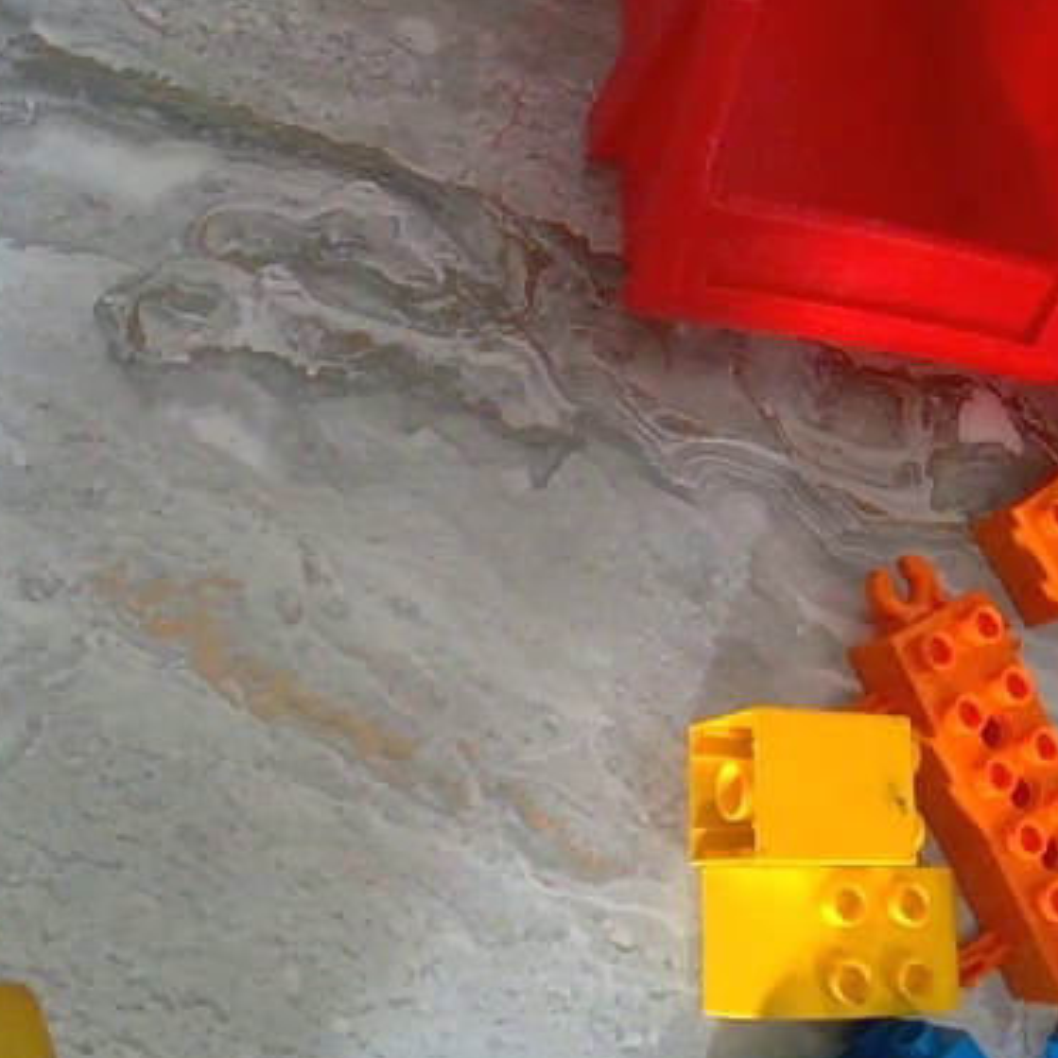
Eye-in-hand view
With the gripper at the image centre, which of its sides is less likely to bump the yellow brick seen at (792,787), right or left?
left
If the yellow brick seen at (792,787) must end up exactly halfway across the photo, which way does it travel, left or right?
left
